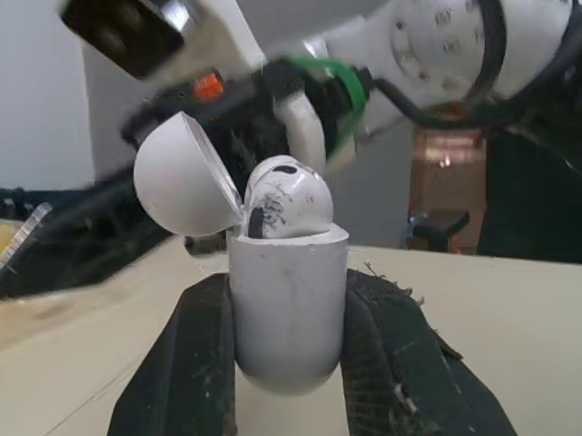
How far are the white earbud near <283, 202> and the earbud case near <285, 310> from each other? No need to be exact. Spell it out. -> Eighteen millimetres.
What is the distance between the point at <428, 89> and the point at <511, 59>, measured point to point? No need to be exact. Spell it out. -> Thirty-seven millimetres.
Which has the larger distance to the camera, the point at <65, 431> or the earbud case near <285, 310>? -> The point at <65, 431>.
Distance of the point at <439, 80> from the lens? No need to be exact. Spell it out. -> Two hundred forty-eight millimetres.
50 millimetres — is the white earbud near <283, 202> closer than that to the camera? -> No.
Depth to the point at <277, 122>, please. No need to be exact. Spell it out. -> One hundred ninety-seven millimetres.
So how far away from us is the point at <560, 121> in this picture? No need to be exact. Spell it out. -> Two hundred fifty-eight millimetres.
